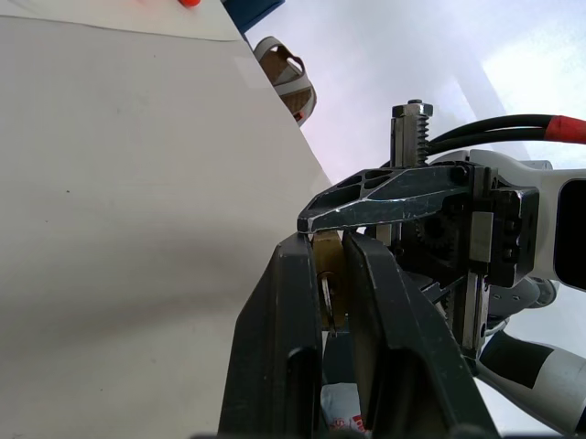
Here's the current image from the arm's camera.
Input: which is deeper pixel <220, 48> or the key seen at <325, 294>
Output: Pixel <220, 48> is further.
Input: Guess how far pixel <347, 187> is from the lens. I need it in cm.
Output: 12.2 cm or so.
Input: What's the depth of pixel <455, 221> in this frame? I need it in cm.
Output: Somewhere near 13.5 cm.
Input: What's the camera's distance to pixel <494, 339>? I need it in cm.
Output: 35.4 cm.
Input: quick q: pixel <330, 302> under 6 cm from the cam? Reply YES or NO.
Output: NO.
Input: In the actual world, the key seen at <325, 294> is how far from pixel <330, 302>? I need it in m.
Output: ~0.002 m
